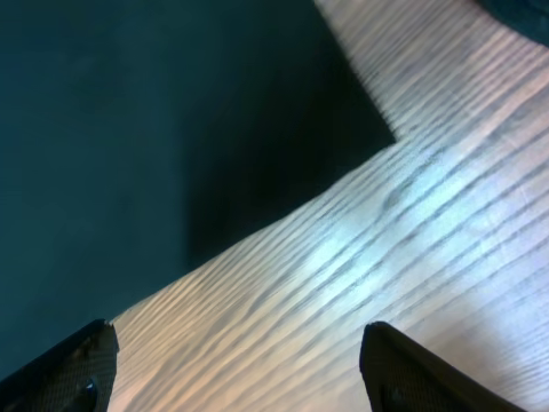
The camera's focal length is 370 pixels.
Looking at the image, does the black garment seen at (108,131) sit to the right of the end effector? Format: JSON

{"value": false}

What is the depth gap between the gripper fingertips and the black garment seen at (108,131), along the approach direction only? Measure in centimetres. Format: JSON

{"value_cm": 7.6}

